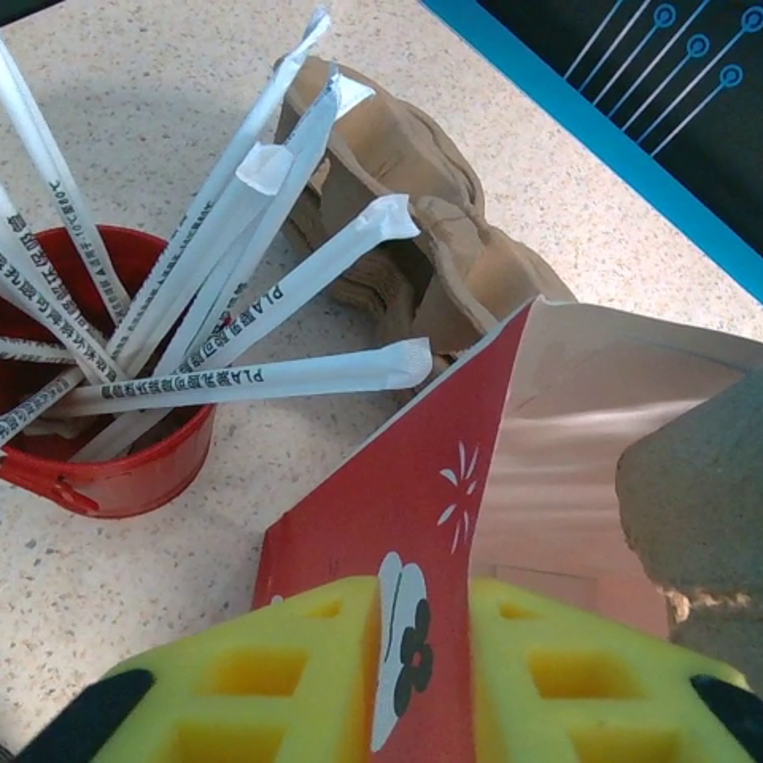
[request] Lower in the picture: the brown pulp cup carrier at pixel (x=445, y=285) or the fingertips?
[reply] The fingertips.
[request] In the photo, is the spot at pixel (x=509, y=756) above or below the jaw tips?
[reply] Below.
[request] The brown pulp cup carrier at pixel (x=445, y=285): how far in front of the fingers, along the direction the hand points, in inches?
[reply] 7.2
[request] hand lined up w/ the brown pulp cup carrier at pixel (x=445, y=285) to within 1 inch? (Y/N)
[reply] Y.
